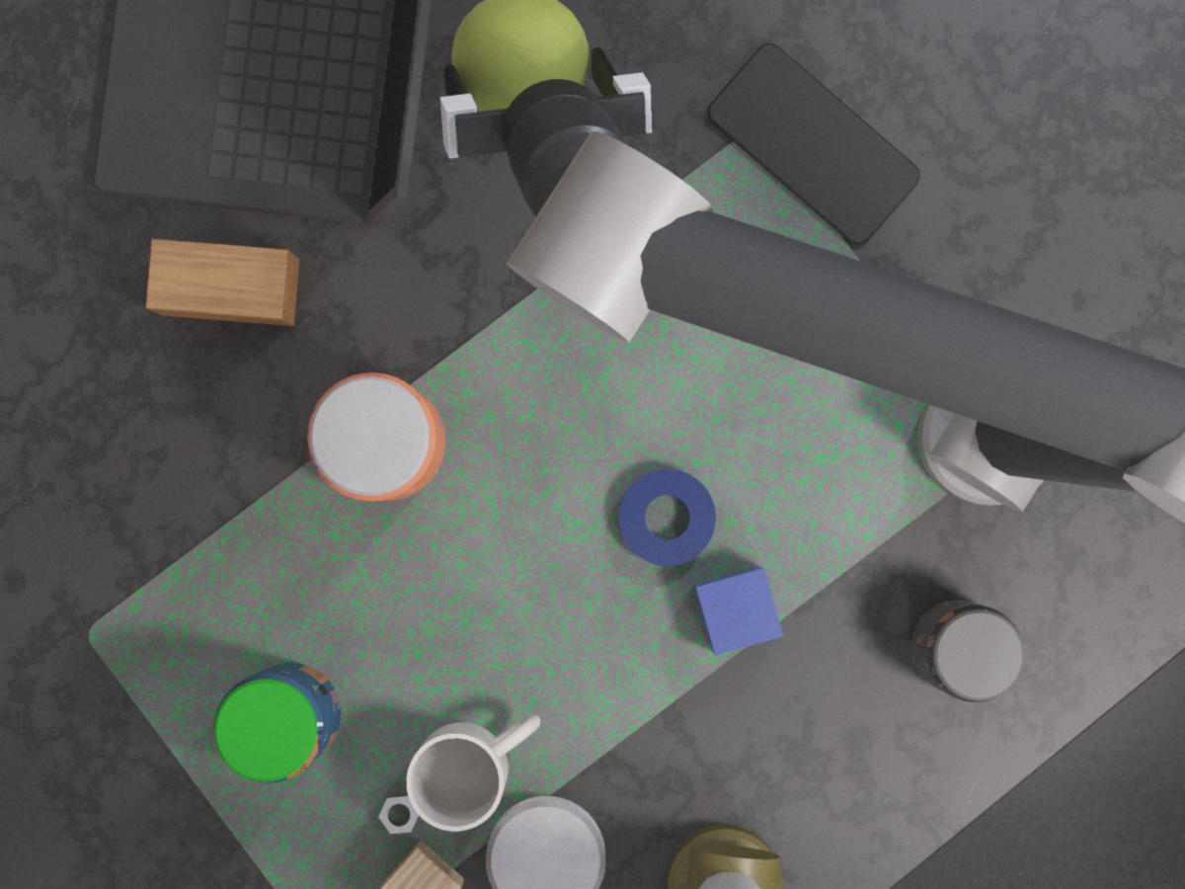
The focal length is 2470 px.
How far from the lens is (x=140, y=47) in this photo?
1783 millimetres

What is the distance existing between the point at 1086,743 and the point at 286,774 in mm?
1024

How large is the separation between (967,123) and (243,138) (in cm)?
52.5

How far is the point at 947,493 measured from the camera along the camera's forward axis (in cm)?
178.1

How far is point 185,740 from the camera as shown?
5.844 ft

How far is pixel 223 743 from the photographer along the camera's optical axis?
1636 mm

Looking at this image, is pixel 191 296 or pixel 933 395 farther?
pixel 191 296

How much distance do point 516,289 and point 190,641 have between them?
0.347 m

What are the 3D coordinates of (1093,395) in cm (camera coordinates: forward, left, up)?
(119.7, -24.3, 2.4)

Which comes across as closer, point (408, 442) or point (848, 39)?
point (408, 442)

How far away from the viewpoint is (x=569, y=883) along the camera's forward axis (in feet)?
5.721

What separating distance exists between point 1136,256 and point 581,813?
1.864 feet

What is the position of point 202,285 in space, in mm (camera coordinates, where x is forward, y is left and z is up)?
(1721, 272, 111)

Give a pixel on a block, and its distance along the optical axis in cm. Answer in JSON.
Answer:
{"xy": [222, 282], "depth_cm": 172.2}

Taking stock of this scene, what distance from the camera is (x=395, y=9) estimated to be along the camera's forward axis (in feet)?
5.775

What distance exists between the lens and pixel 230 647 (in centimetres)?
178.3

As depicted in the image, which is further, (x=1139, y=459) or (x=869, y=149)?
(x=869, y=149)

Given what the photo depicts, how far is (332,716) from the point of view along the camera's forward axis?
1.717m
